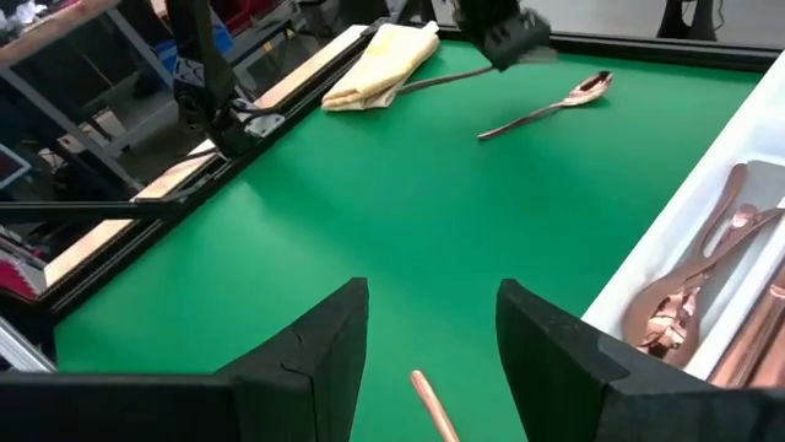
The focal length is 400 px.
Q: Gripper-to-spoon near x=593, y=86 alignment offset, please.
A: Right: 21.8 centimetres / up: 4.2 centimetres.
Q: Distance from the jaw tips to the spoon near x=593, y=86 along the approach axis?
A: 38.5 centimetres.
